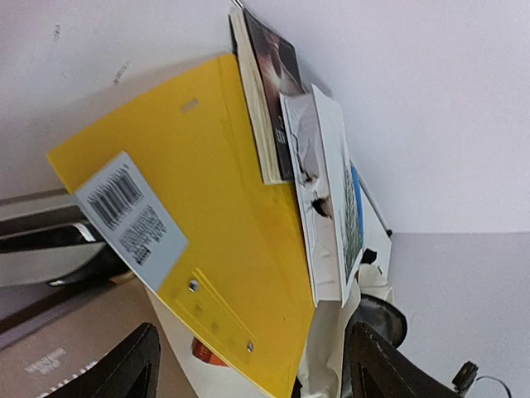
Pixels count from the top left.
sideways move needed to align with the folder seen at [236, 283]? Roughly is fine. left: 2 cm
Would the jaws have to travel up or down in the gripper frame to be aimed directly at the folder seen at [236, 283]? down
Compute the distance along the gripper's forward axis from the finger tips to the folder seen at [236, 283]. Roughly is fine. around 10 cm
